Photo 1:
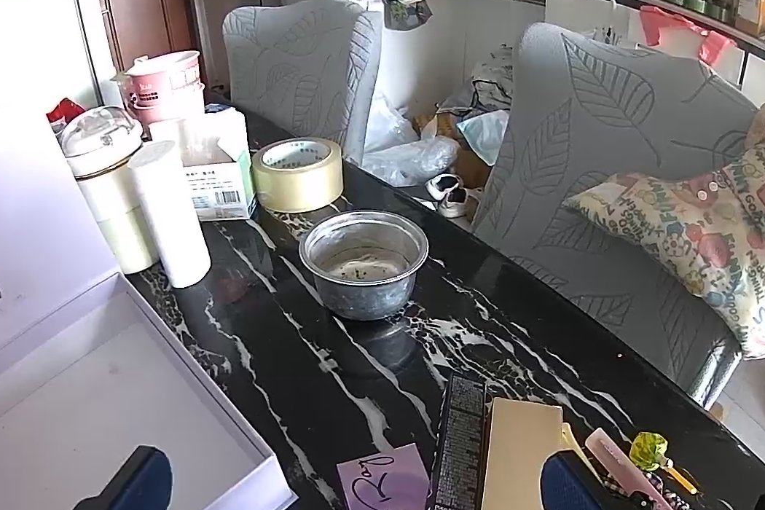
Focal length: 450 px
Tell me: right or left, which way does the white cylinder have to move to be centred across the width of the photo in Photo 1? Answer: Right
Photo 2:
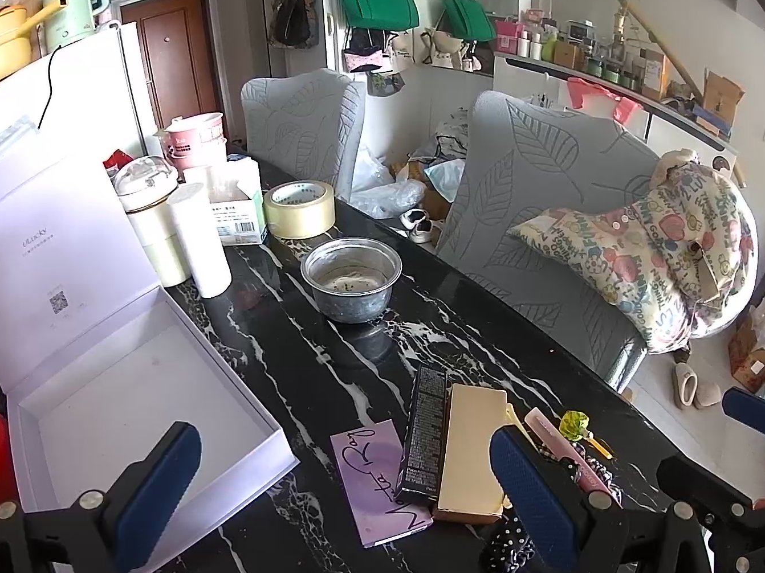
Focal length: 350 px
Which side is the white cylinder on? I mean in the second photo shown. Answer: Left
